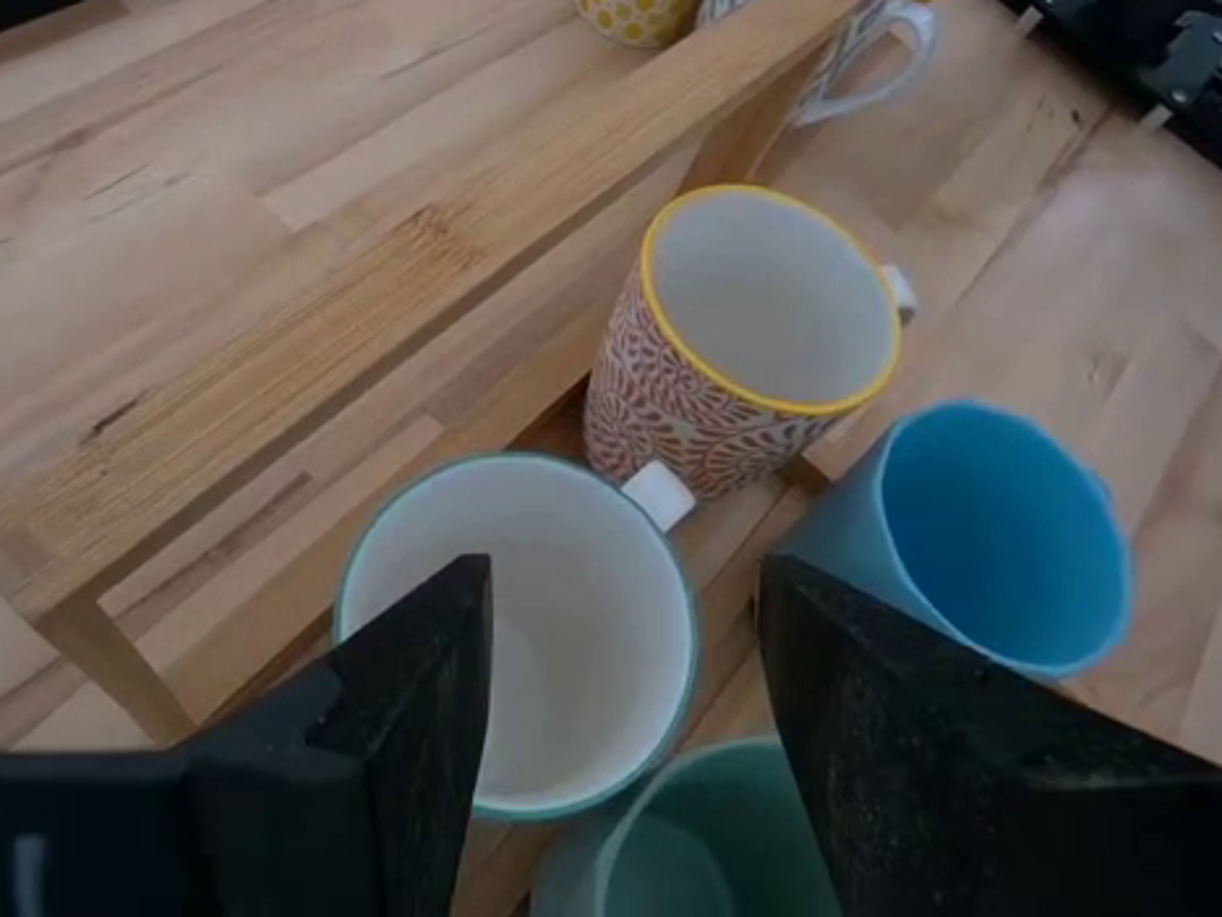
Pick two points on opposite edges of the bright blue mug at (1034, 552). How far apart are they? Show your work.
Physical size: about 8.8 cm
Edges: (856, 463), (1132, 601)
Size in pixels = sqrt((1132 - 856)^2 + (601 - 463)^2) = 309 px
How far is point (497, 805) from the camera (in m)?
0.17
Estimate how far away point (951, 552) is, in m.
0.30
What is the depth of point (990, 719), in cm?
6.5
